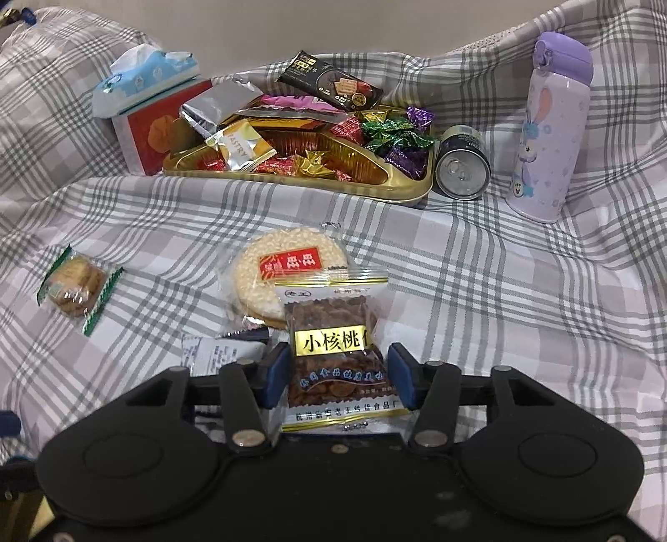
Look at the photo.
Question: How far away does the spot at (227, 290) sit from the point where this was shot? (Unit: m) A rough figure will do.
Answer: 0.20 m

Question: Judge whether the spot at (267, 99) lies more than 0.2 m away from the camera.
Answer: yes

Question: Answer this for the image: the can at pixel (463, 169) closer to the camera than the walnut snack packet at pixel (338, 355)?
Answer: no

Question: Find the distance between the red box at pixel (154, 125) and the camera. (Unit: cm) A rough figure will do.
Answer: 31 cm

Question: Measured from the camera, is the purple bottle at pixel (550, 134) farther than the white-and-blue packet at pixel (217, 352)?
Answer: yes

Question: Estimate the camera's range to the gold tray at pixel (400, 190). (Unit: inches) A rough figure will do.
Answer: 10 in

